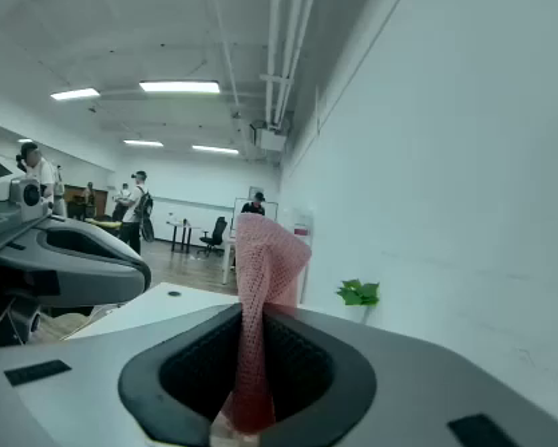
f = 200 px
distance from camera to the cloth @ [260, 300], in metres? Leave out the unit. 0.102
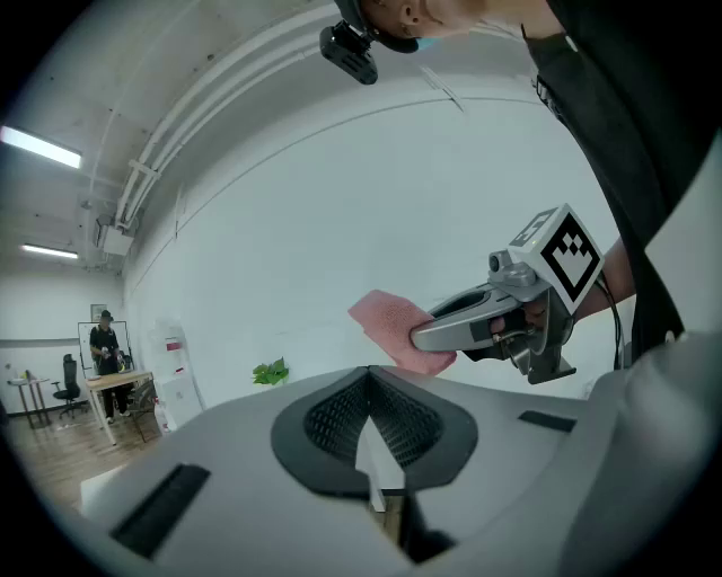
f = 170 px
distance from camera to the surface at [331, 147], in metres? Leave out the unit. 0.792
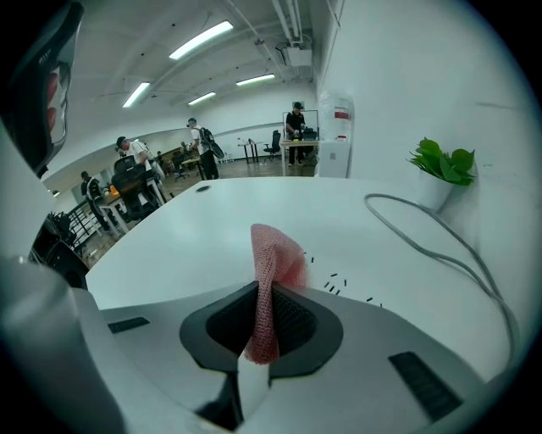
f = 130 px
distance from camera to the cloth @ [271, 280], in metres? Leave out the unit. 0.099
